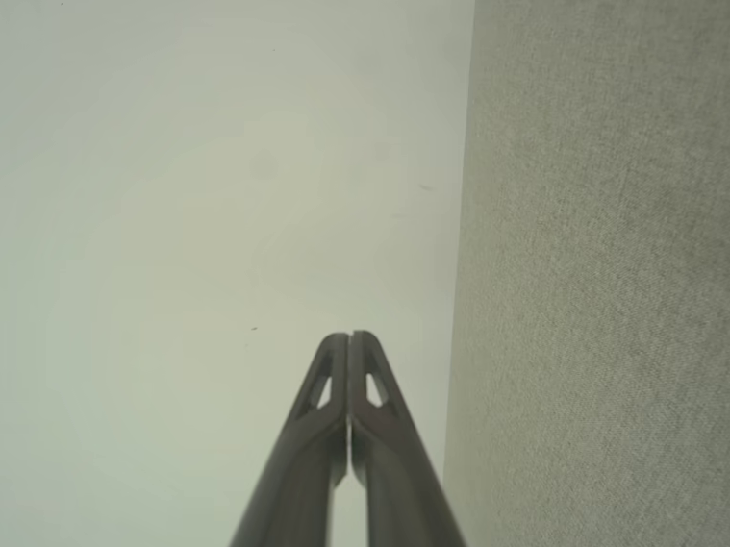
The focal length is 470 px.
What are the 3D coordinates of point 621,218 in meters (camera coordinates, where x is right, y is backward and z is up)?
(0.096, -0.181, 0.020)

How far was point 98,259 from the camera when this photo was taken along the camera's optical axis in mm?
476

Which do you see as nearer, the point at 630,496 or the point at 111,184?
the point at 630,496

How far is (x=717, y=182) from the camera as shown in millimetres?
138

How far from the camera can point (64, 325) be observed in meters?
0.49

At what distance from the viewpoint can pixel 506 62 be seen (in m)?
0.30

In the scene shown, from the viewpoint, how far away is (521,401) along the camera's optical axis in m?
0.27

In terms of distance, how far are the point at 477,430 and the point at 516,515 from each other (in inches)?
3.54

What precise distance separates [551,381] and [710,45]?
0.492ft

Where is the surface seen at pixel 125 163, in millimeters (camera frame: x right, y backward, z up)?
(-223, -456, 101)

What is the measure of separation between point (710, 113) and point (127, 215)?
46.4 cm

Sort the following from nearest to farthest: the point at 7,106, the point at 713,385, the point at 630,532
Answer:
the point at 713,385 → the point at 630,532 → the point at 7,106

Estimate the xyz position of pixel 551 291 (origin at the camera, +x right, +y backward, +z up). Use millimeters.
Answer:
(92, -235, -9)

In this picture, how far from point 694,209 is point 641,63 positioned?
2.27 inches

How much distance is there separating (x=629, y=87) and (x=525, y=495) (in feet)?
0.69

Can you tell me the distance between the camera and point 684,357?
14.8cm

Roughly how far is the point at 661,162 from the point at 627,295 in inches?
1.87

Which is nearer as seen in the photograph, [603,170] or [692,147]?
[692,147]

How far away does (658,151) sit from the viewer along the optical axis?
16.2 cm

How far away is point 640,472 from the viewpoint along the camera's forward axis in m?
0.17

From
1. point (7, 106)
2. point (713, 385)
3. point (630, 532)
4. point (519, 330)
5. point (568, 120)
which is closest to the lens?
point (713, 385)

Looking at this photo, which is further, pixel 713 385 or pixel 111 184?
pixel 111 184

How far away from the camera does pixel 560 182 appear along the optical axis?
229 millimetres
